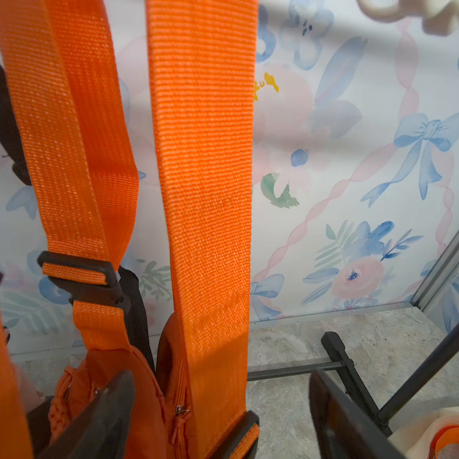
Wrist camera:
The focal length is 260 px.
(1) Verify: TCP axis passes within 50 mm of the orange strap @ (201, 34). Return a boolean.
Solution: false
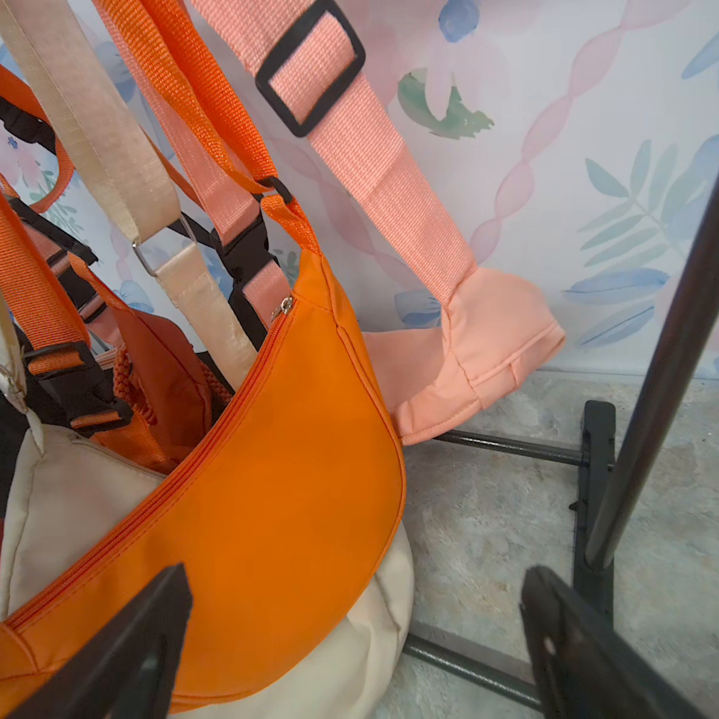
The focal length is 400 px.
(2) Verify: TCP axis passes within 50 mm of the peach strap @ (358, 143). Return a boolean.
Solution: false
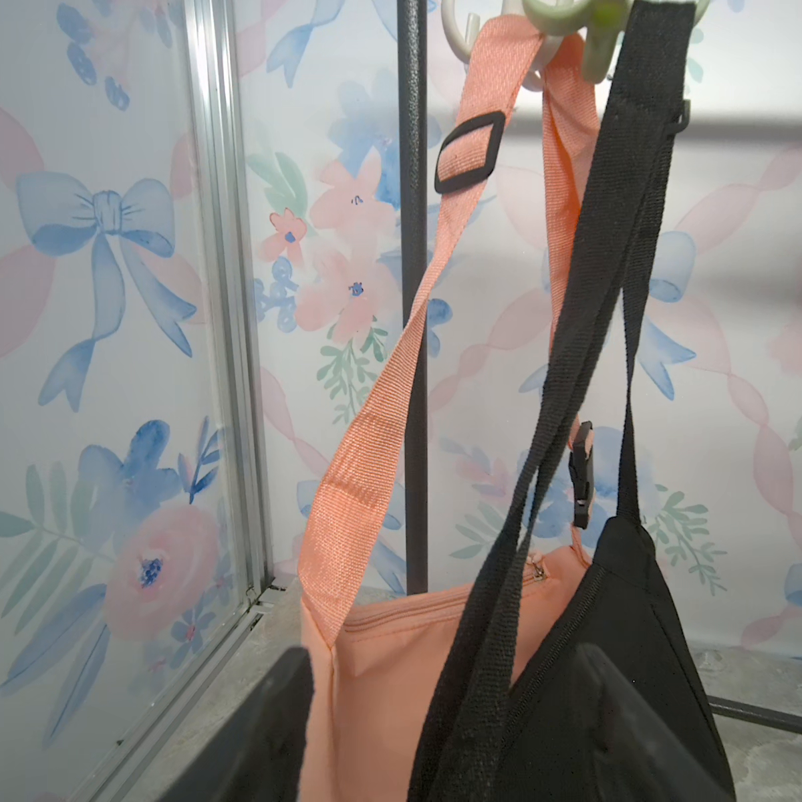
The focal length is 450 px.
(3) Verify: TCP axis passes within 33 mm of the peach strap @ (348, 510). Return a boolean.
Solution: false
